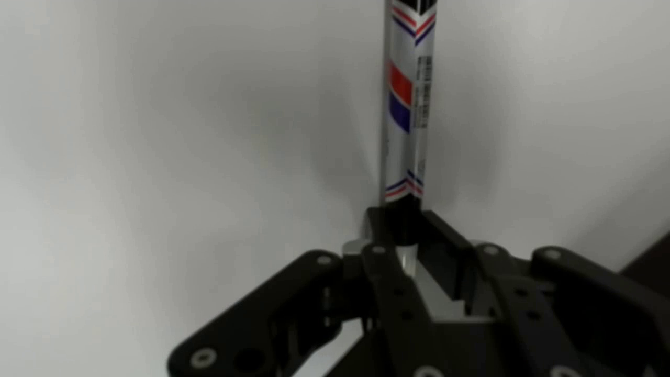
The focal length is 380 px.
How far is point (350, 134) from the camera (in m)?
0.157
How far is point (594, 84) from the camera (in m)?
0.141
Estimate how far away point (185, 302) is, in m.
0.195
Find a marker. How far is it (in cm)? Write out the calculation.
Pixel: (403, 139)
Edge pixels: (387, 135), (426, 138)
Size in pixels = √((426 − 387)² + (138 − 135)²) = 39 px
Real size ≈ 1.5 cm
Distance = focal length × real size ÷ size in pixels = 380 × 1.5 ÷ 39 = 14.6 cm
